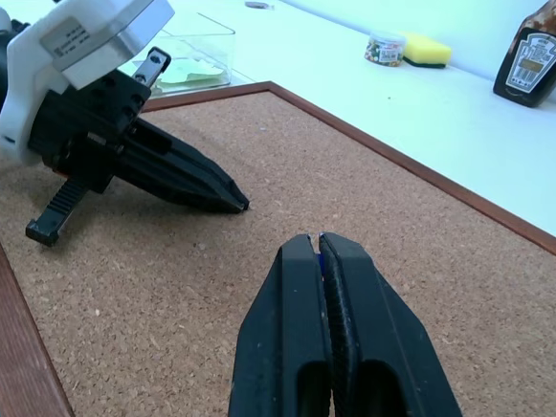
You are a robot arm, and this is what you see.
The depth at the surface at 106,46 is 141 mm.
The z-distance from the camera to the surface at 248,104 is 351 mm.
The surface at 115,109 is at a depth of 175 mm.
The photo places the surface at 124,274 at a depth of 172 mm.
